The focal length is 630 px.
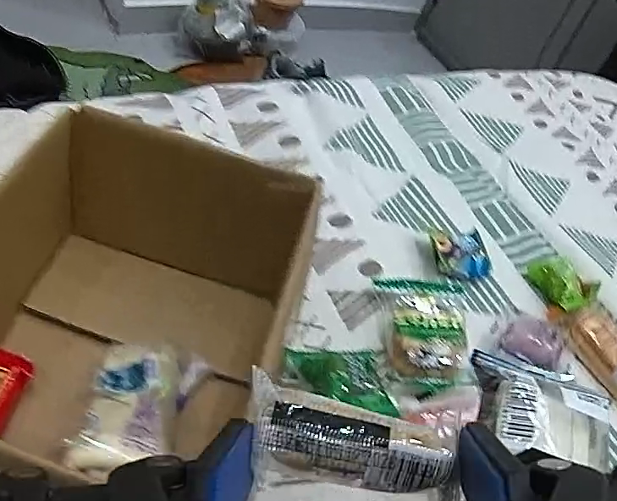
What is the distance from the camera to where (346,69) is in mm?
1574

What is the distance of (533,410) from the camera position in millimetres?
216

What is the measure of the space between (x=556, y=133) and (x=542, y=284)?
259mm

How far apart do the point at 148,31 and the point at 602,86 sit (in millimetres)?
1069

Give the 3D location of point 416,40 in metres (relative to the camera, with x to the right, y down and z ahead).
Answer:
(0.322, -0.646, 1.833)

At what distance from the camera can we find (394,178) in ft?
1.727

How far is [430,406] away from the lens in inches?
14.16

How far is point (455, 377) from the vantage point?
0.375 meters

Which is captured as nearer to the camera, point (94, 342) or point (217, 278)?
point (94, 342)

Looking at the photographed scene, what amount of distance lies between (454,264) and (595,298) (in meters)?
0.133

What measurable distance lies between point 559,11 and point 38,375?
149.4 cm

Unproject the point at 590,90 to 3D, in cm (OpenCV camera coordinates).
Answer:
(37.2, -21.8, 76.4)

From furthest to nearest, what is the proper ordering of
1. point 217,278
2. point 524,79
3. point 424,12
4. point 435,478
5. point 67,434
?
1. point 424,12
2. point 524,79
3. point 217,278
4. point 67,434
5. point 435,478

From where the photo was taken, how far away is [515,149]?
0.607 m

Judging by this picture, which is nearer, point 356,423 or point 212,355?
point 356,423

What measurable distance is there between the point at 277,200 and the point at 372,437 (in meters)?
0.221

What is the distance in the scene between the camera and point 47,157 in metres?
0.324

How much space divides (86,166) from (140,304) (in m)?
0.089

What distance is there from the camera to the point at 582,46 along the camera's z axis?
1373 millimetres

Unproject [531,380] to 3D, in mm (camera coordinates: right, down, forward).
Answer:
(84, 49, 225)

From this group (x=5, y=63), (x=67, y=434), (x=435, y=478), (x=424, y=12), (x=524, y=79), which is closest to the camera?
(x=435, y=478)

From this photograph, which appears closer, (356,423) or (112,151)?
(356,423)

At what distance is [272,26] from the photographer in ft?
4.696
